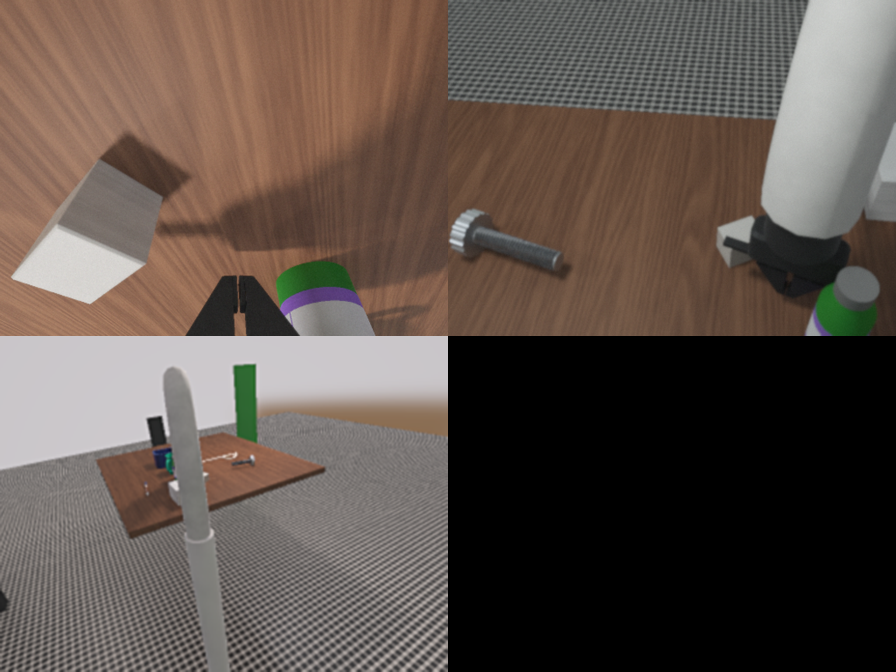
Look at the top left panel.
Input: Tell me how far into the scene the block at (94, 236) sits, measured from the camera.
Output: 7.7 cm
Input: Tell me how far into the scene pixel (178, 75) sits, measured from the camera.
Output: 7.8 cm
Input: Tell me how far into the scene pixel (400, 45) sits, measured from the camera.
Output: 7.4 cm
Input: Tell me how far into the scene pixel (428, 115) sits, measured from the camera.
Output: 8.8 cm
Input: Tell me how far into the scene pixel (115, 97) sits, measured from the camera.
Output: 8.2 cm
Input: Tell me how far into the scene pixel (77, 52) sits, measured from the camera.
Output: 7.4 cm
